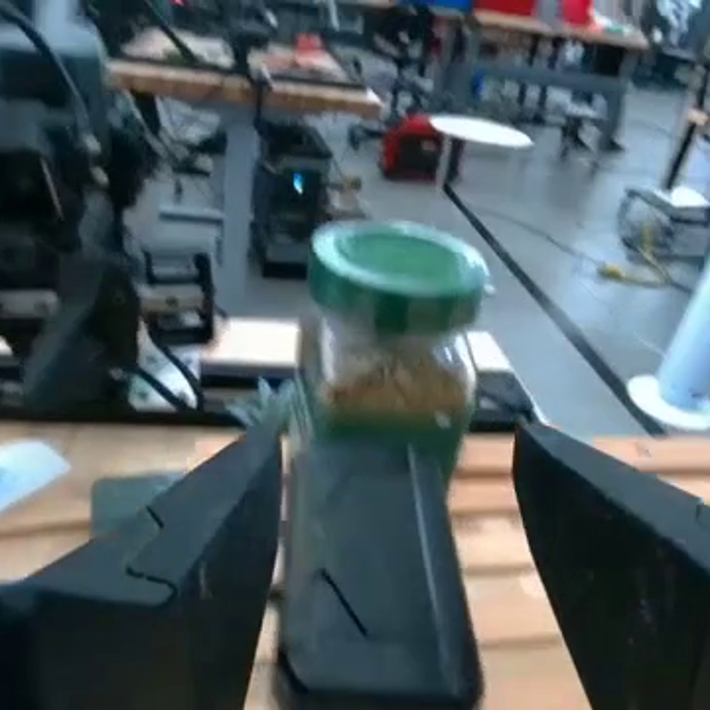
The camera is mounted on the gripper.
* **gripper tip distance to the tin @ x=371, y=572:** 1.9 centimeters
